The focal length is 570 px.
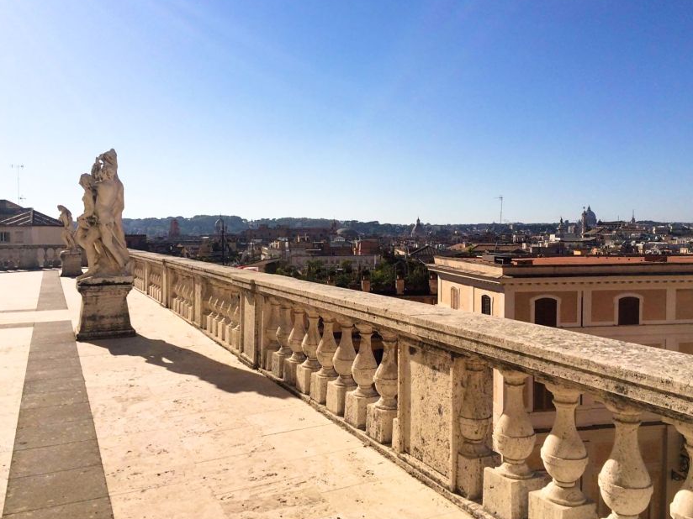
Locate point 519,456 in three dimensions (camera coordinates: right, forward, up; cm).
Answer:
(80, 265, -92)

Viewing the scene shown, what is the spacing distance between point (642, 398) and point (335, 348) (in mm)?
2898

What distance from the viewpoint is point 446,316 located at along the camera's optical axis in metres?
3.24

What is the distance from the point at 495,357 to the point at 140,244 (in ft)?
213

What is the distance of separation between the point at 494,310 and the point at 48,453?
92.8 feet

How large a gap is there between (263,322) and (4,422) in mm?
2390

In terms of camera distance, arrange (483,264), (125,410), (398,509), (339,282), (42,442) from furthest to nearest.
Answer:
1. (339,282)
2. (483,264)
3. (125,410)
4. (42,442)
5. (398,509)

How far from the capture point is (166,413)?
456 cm

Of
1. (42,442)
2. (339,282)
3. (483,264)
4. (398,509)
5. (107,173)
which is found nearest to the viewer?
(398,509)

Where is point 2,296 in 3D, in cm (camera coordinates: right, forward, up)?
(-768, 1273, -84)

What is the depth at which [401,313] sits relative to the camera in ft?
11.0

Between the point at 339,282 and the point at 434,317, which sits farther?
the point at 339,282

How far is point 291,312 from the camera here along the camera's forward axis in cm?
616

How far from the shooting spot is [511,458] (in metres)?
2.67

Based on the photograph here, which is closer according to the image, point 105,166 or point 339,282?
point 105,166

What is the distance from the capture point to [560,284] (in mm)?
29662

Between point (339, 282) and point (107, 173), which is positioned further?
point (339, 282)

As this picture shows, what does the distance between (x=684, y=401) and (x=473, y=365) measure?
1233mm

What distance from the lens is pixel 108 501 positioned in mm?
3071

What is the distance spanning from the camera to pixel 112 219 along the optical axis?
8302mm

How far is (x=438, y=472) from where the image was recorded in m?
3.13

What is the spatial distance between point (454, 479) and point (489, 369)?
24.1 inches

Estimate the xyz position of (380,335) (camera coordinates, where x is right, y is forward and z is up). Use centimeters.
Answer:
(22, 375, -50)
